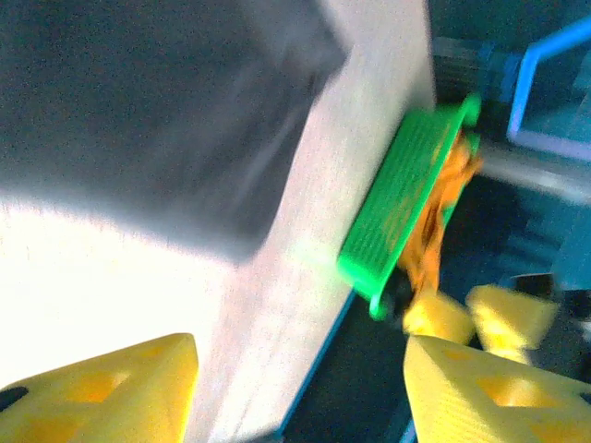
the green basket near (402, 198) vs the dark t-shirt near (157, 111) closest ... The dark t-shirt
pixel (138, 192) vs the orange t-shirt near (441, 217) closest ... Pixel (138, 192)
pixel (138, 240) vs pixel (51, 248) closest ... Pixel (51, 248)
